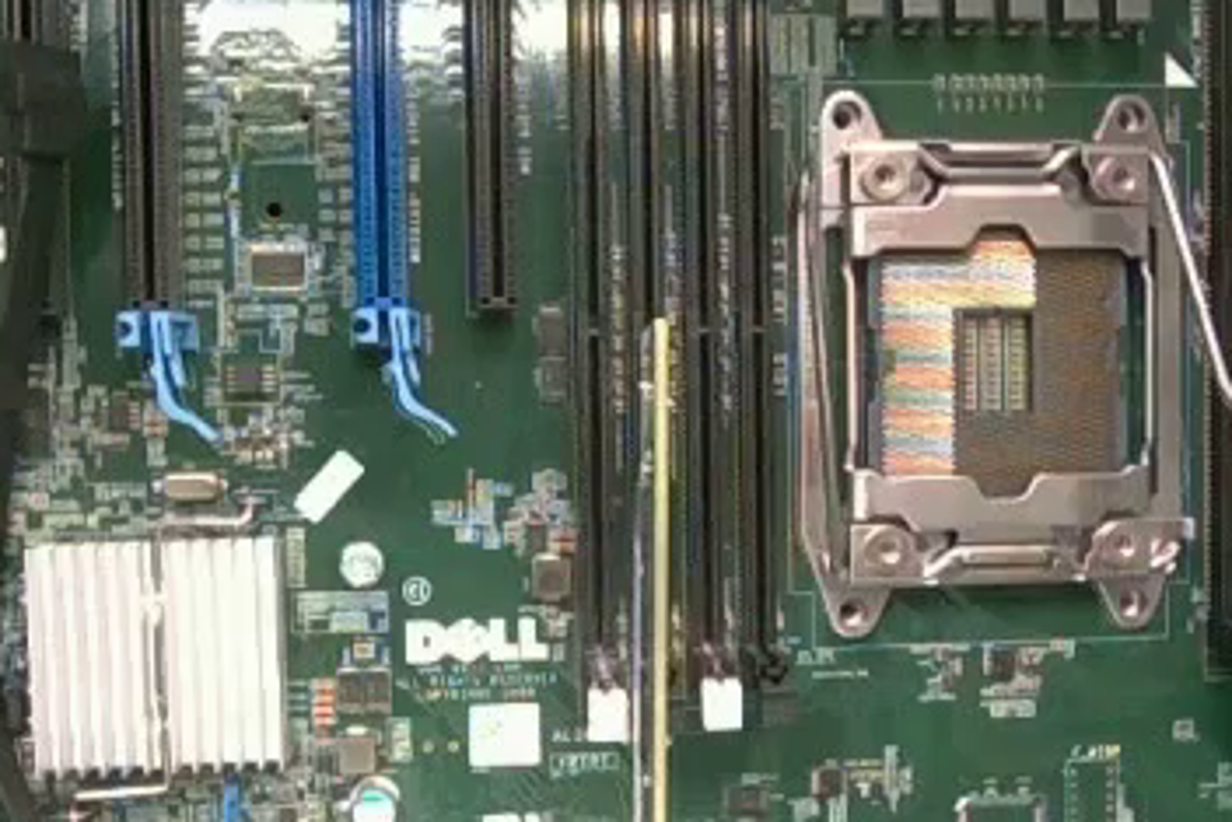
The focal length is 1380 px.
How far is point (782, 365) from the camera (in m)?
0.261
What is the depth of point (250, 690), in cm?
24.8
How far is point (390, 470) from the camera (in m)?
0.256
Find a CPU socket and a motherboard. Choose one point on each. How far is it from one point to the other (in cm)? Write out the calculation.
CPU socket: at (992, 369), depth ≈ 26.3 cm
Motherboard: at (736, 327), depth ≈ 25.8 cm
Offset in the image plane ≈ 5.0 cm
Depth offset = 26.3 - 25.8 = 0.5 cm
Straight-line distance = √(offset in the image plane² + depth offset²) = √(5.0² + 0.5²) = 5.0 cm
